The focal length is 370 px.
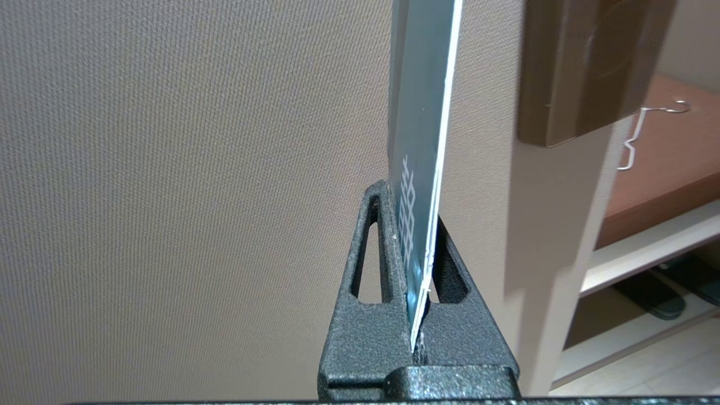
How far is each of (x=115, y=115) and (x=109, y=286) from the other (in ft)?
0.330

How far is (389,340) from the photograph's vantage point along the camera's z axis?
0.082m

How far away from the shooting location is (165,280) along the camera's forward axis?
8.25 inches

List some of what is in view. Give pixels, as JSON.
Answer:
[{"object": "flat blue-and-white card sign", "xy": [422, 112]}]

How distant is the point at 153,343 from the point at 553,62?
0.280m

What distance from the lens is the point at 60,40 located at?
132mm

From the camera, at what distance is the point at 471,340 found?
8.0 centimetres

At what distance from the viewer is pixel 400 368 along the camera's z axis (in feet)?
0.232

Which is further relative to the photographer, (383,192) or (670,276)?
(670,276)

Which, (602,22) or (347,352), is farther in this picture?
(602,22)

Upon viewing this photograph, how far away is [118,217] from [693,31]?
3.588 feet

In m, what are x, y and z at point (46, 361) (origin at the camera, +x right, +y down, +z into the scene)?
(-0.185, 0.091, 0.216)

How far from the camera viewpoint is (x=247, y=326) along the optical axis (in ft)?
0.833

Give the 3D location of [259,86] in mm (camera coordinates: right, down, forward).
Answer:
(-45, -53, 162)

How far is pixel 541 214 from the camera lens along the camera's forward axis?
0.922 feet

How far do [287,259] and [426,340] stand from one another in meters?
0.161

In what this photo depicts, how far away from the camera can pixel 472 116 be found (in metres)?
0.205

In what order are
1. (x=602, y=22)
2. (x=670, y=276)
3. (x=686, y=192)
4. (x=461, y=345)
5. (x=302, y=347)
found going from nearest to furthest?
1. (x=461, y=345)
2. (x=602, y=22)
3. (x=302, y=347)
4. (x=686, y=192)
5. (x=670, y=276)
